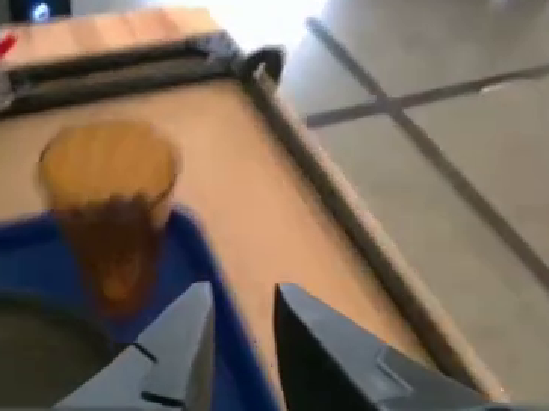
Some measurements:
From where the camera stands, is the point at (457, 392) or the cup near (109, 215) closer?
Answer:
The point at (457, 392) is nearer the lens.
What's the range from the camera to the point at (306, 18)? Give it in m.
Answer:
Estimated at 2.815 meters.
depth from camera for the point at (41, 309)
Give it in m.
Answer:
It's 0.389 meters away.
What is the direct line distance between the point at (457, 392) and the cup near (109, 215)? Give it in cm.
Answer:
Straight line: 29.2 centimeters.
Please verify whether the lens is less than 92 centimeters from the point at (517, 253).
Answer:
nope
